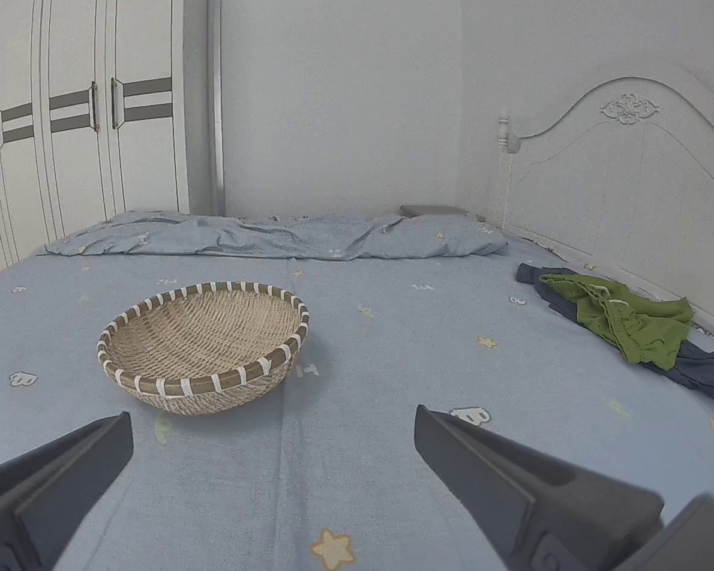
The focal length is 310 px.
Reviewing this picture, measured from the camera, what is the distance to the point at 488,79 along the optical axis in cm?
153.9

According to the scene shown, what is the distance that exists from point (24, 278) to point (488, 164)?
2.113 meters

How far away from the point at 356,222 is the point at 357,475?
2.939 feet

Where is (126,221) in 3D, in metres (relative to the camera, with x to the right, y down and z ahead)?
(-0.867, -0.243, 0.952)

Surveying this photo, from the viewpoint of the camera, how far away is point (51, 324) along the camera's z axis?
1.320 feet

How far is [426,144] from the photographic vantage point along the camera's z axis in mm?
1924

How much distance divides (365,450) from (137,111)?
5.015 feet

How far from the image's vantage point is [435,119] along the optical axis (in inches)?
73.80

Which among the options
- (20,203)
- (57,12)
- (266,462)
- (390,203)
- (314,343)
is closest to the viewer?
(266,462)

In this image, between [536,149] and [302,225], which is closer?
[302,225]

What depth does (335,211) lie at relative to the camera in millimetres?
1938

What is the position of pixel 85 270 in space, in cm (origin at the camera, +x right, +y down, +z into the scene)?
(-74.0, -3.2, 64.6)

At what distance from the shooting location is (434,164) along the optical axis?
1.985m

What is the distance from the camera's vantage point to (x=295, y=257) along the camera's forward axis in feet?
2.896

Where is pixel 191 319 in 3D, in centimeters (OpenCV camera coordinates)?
(-27.3, 6.2, 47.0)

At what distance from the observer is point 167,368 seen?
14.89 inches

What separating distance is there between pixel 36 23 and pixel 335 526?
2144 millimetres

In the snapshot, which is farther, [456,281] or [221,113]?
[221,113]

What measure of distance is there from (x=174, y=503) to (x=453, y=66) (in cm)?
237.5

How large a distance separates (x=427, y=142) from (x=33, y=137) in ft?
7.492

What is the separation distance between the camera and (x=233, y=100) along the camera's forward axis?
153.7 centimetres

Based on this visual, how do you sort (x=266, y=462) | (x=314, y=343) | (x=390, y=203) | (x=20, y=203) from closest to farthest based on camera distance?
1. (x=266, y=462)
2. (x=314, y=343)
3. (x=20, y=203)
4. (x=390, y=203)

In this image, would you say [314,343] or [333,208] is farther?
[333,208]
